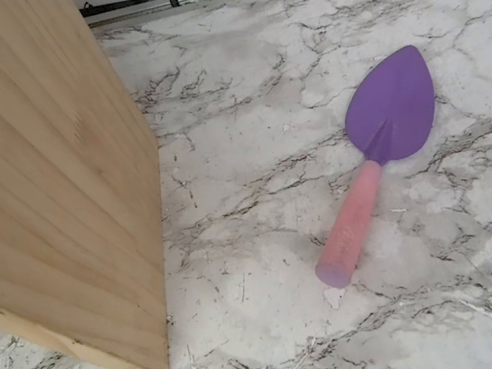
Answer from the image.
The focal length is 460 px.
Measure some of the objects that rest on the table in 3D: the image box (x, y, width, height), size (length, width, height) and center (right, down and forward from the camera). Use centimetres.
purple garden trowel: [315, 45, 120, 243]; [20.8, 6.7, 3.8]; [9.5, -2.0, 35.7] cm

